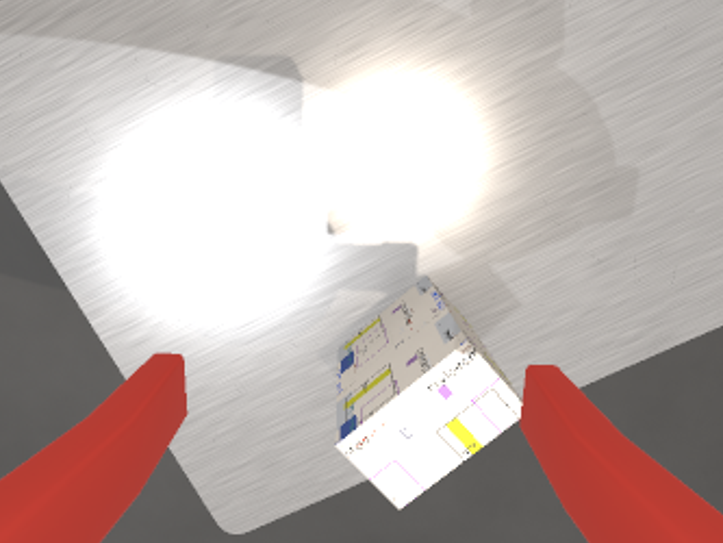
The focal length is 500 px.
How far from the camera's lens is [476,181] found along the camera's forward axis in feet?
0.861

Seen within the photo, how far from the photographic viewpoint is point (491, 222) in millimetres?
268

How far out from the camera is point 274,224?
0.867 feet

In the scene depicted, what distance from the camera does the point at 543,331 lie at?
28.5 cm

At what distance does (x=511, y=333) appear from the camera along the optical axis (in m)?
0.285

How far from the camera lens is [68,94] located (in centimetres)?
24.4

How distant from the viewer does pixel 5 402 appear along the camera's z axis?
0.287 meters

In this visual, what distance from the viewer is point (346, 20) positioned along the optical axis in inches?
9.45
